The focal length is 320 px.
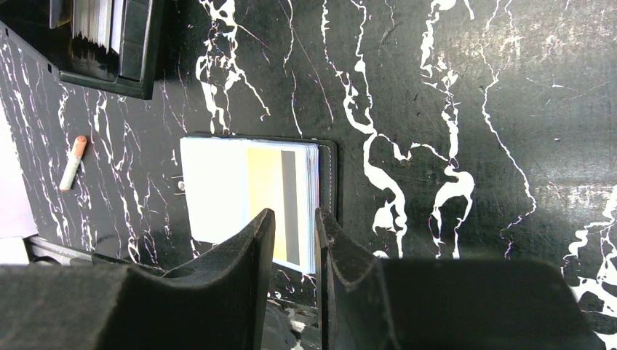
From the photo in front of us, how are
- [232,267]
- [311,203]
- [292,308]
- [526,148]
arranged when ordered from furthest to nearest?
[292,308] > [311,203] > [526,148] > [232,267]

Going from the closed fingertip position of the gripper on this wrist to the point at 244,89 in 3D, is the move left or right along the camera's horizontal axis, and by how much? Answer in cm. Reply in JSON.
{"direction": "left", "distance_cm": 4.4}

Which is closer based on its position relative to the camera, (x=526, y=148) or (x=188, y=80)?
(x=526, y=148)

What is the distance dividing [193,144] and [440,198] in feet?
0.66

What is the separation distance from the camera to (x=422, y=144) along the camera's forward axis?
0.600 ft

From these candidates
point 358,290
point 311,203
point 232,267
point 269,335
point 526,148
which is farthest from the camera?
point 269,335

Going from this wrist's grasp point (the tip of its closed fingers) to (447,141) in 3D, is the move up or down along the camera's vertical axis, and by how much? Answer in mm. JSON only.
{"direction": "up", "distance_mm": 38}

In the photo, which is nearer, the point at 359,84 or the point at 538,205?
the point at 538,205

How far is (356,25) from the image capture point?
19.0 centimetres

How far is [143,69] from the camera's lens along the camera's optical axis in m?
0.26

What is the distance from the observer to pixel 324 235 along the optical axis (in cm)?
10.8

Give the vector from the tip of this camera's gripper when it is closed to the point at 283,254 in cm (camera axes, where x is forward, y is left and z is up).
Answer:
(9.2, 1.2, -4.1)

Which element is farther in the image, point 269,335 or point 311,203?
point 269,335

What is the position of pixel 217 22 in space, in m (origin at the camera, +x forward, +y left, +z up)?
(0.251, 0.074, 0.125)

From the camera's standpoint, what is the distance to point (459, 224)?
0.18 meters

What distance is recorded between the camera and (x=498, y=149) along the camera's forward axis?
6.39 inches

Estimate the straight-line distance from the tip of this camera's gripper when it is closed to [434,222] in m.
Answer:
0.09

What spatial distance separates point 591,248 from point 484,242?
45mm

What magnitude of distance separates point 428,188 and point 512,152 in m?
0.05

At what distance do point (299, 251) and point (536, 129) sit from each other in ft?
0.53

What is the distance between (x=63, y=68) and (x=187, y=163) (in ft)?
0.40

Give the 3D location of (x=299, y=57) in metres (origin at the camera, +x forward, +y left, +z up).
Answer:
(0.217, 0.007, 0.083)

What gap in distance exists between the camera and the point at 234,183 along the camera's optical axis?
0.845 ft

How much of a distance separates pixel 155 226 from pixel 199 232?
0.11 m

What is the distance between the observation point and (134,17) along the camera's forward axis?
249mm

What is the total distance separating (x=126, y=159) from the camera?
0.37 meters

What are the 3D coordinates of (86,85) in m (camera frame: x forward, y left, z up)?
(0.256, 0.182, 0.076)
